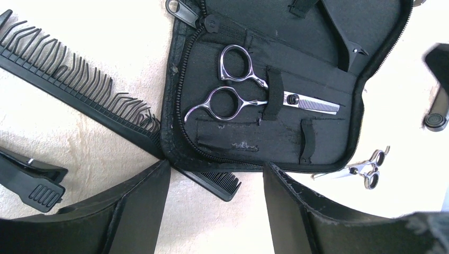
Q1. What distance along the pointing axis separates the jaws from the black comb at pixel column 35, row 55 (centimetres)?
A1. around 2.0 cm

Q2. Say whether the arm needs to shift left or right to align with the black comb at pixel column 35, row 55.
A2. left

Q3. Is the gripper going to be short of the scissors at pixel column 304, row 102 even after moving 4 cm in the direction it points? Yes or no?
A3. yes

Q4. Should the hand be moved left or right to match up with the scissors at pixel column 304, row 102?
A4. right

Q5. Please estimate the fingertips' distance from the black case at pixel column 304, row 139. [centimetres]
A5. around 10.3 cm

